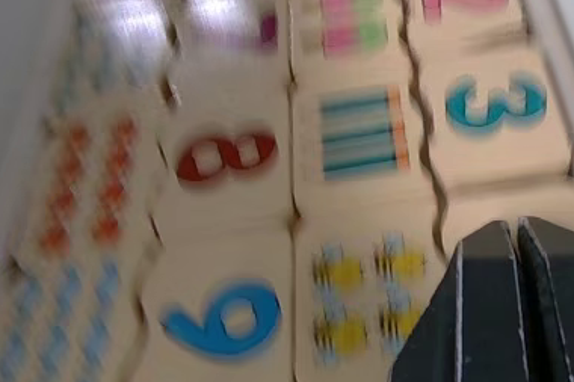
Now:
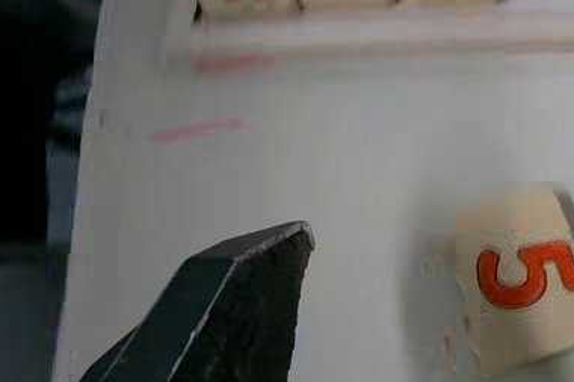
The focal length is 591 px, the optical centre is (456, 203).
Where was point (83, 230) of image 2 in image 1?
out of view
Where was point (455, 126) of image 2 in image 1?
out of view
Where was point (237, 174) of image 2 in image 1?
out of view
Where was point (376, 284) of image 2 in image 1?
out of view
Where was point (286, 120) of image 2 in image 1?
out of view
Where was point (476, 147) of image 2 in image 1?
out of view
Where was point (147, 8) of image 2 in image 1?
out of view
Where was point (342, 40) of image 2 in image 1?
out of view
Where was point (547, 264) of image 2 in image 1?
out of view
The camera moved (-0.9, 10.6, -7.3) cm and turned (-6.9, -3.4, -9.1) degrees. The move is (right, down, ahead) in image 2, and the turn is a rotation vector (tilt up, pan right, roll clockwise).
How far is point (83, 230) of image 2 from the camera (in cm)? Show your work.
Same point in image 1: out of view, so can't triangulate
Estimated depth: about 14.0 cm
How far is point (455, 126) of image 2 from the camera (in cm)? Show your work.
Same point in image 1: out of view, so can't triangulate
Estimated depth: about 14.6 cm
